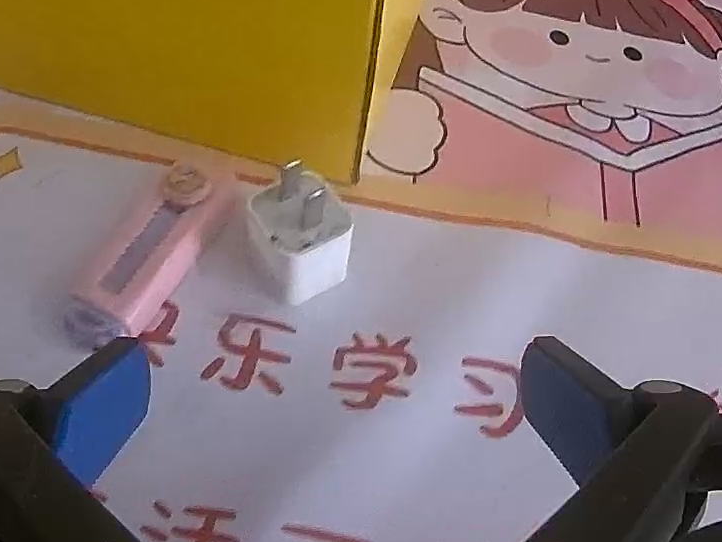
Point to the tabletop, then give the depth in inches. Answer: (656,306), 9.3 inches
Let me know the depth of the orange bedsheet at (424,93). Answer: Not in frame.
Point to a white plug adapter, then give the depth in inches. Answer: (299,246), 8.4 inches
pink utility knife visible? Answer: Yes.
